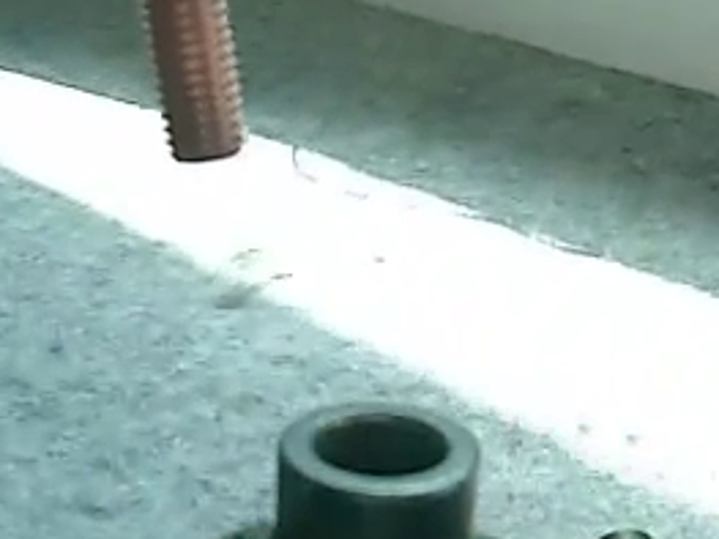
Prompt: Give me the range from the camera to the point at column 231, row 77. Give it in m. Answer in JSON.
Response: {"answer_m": 0.140}

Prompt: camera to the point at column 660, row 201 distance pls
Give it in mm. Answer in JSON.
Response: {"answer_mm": 429}

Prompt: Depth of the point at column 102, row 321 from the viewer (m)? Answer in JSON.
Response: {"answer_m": 0.378}

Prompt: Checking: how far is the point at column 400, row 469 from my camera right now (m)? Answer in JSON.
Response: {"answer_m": 0.120}

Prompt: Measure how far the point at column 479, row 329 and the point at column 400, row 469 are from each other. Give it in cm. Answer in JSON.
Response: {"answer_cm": 24.9}

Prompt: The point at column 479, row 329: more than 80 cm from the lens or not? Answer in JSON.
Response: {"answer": false}

